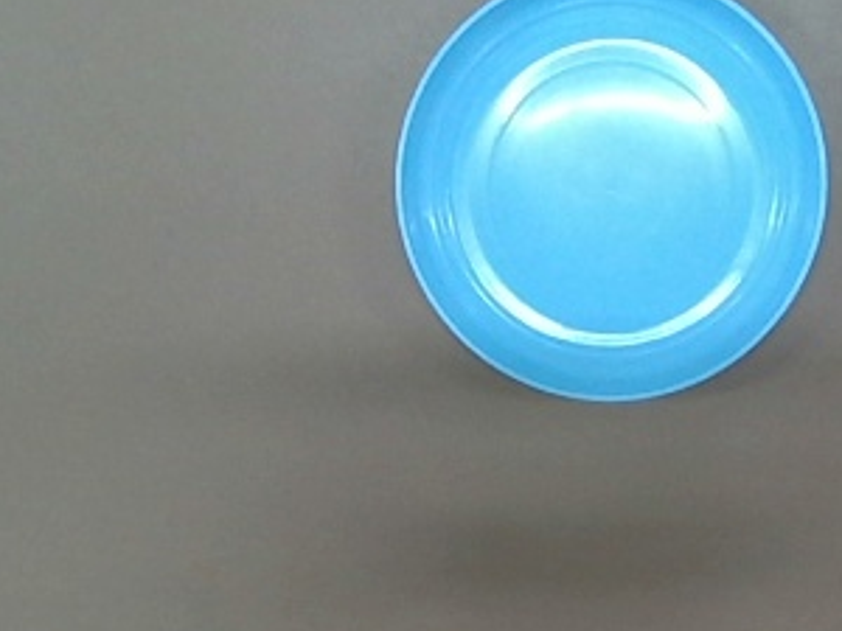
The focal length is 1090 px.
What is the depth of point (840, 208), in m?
0.519
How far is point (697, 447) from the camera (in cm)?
54.5
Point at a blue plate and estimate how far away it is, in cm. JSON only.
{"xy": [613, 166], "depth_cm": 51.5}
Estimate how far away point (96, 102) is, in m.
0.521
